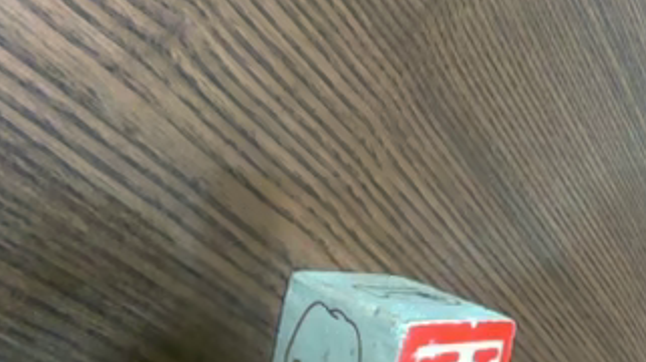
**Determine whether the spot at pixel (210, 296) is located at a distance greater than 9 inches from the camera. Answer yes or no.**
no

**Please tell me the depth of the spot at pixel (389, 49) as seen from the camera. Report lengths in inches.**
about 4.9 inches

**camera to the spot at pixel (590, 346) distance pls
Report lengths in inches.**
about 7.6 inches

**Less than 7.1 inches from the camera: is that where the spot at pixel (204, 298) is? Answer yes or no.**
yes

**Is the spot at pixel (479, 226) less than 5 inches out from the lens? Answer yes or no.**
no

**Depth estimate for the spot at pixel (198, 354), please. Report lengths in inches.**
about 4.3 inches

**Can you tell how far the spot at pixel (320, 149) is from the camera in inches?**
about 4.7 inches

